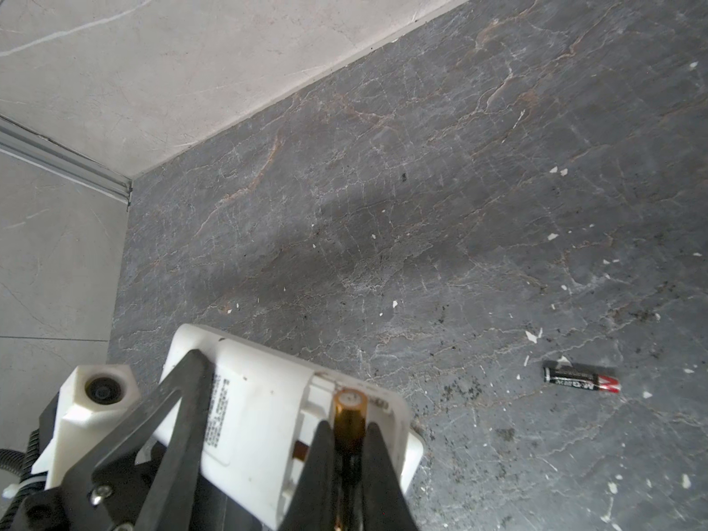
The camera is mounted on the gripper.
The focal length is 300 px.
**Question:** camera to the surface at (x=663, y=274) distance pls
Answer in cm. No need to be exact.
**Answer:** ~20 cm

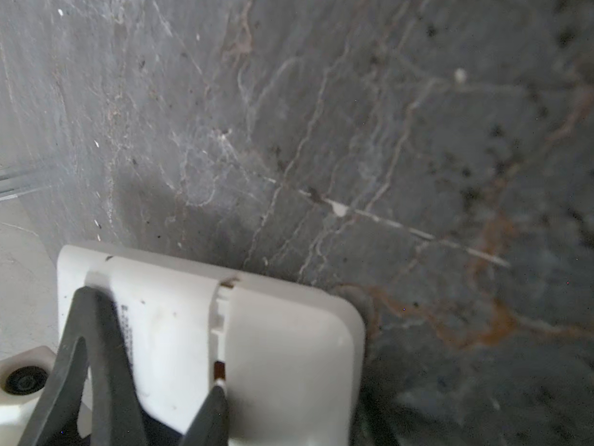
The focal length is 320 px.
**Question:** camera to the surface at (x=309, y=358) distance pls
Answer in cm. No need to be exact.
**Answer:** ~8 cm

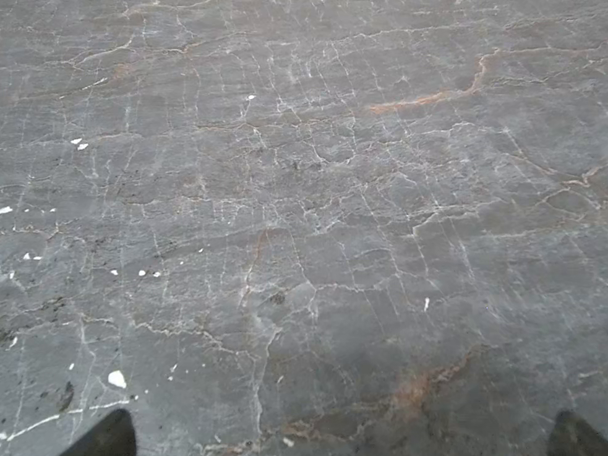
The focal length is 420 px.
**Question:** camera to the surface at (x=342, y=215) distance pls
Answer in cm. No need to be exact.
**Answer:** ~22 cm

